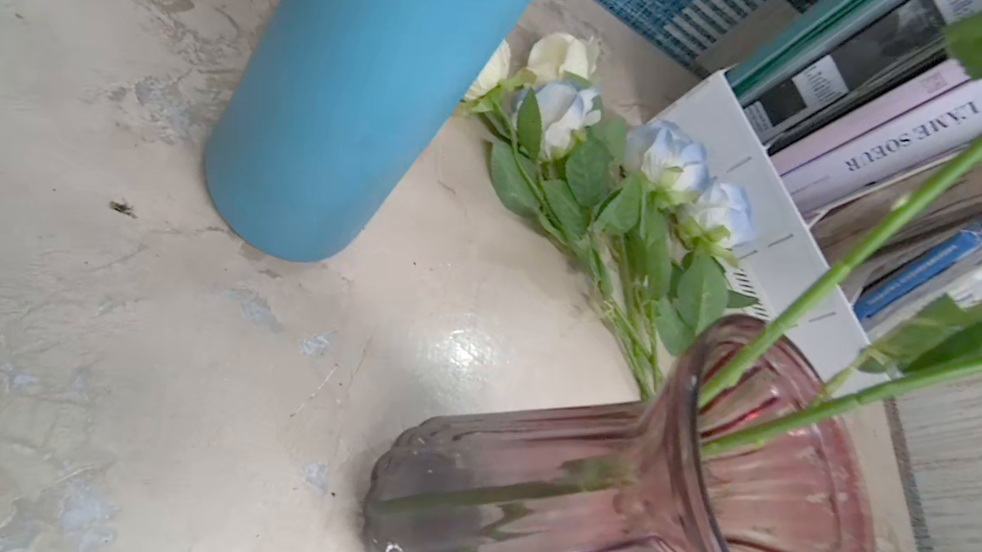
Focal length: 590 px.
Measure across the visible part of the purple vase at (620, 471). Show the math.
True span ~ 20.6 cm
Endpoints: (390, 449), (867, 496)
Span in pixels = sqrt((867 - 390)**2 + (496 - 449)**2) = 479 px
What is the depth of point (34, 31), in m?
0.31
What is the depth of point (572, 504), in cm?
21.6
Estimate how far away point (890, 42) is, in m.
0.50
